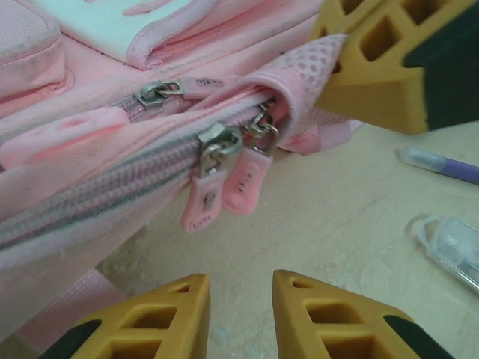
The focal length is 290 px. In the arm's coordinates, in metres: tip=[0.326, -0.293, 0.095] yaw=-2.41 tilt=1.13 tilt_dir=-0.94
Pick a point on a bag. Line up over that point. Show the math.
Bag: at (95, 157)
Going straight down, the gripper lands at: (206, 330)
Gap right in the picture ≈ -0.043 m
Gap up in the picture ≈ 0.014 m
Picture right, in the arm's axes = (cos(yaw), sin(yaw)) = (cos(-2.41), sin(-2.41)) = (-0.744, -0.668)
Picture up, in the arm's axes = (-sin(yaw), cos(yaw)) = (0.668, -0.744)
Move = gap right × picture right + gap up × picture up = -0.043 × (-0.744, -0.668) + 0.014 × (0.668, -0.744) = (0.041, 0.018) m
Goal = tip + move = (0.326, -0.293) + (0.041, 0.018) = (0.367, -0.275) m
Distance to move = √(0.041² + 0.018²) = 0.045 m
Already lined up (within 0.02 m)? 0.045 ≥ 0.02, so no
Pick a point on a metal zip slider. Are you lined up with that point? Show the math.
Metal zip slider: at (221, 142)
Going straight down, the gripper lands at: (206, 330)
Gap right in the picture ≈ -0.013 m (as if seen from straight overhead; perspective puts the point's pixel right of the landing spot)
Gap up in the picture ≈ 0.023 m
Picture right, in the arm's axes = (cos(yaw), sin(yaw)) = (cos(-2.41), sin(-2.41)) = (-0.744, -0.668)
Picture up, in the arm's axes = (-sin(yaw), cos(yaw)) = (0.668, -0.744)
Move = gap right × picture right + gap up × picture up = -0.013 × (-0.744, -0.668) + 0.023 × (0.668, -0.744) = (0.025, -0.008) m
Goal = tip + move = (0.326, -0.293) + (0.025, -0.008) = (0.351, -0.301) m
Distance to move = √(0.025² + (-0.008)²) = 0.026 m
Lined up (within 0.02 m)? 0.026 ≥ 0.02, so no
